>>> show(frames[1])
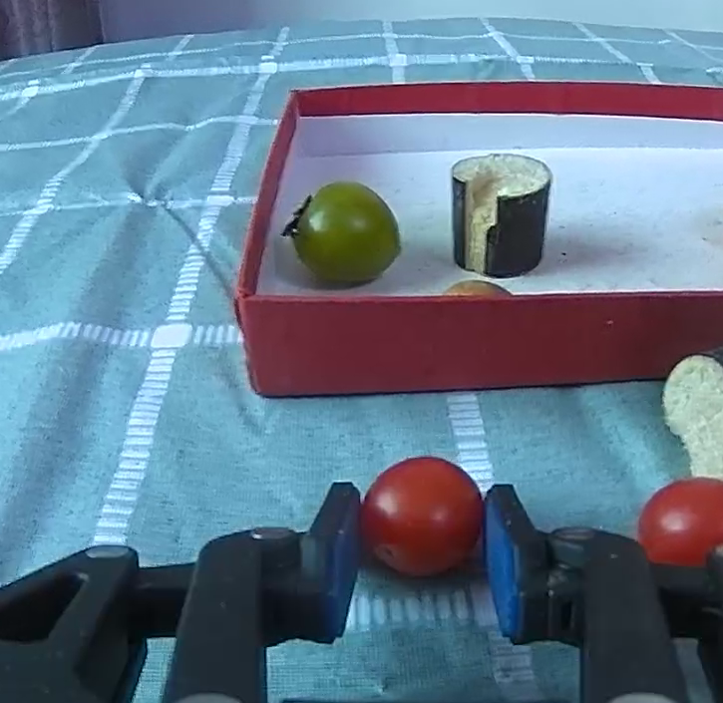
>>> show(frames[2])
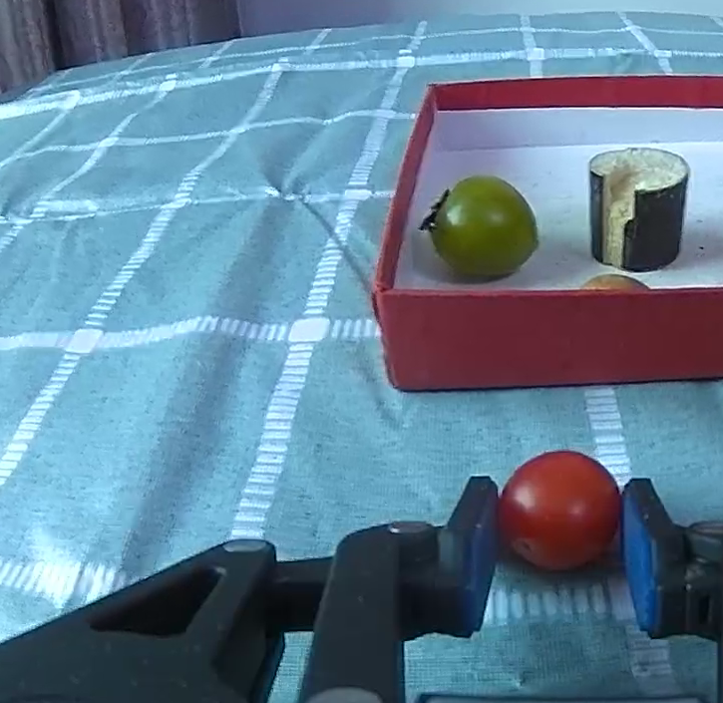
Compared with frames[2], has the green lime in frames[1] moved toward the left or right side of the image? left
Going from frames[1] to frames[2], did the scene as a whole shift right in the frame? yes
